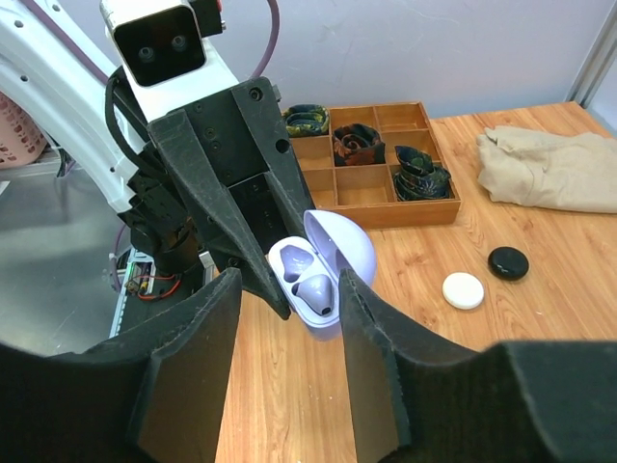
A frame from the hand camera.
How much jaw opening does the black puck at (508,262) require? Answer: 4.8 centimetres
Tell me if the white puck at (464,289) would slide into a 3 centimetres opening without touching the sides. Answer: no
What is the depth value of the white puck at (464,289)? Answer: 46.6 centimetres
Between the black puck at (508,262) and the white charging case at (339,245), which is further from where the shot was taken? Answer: the black puck
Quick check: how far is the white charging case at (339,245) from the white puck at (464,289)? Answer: 37.5 centimetres
